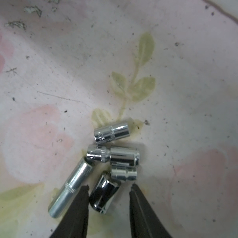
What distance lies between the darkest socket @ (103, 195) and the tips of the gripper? About 0.4 centimetres
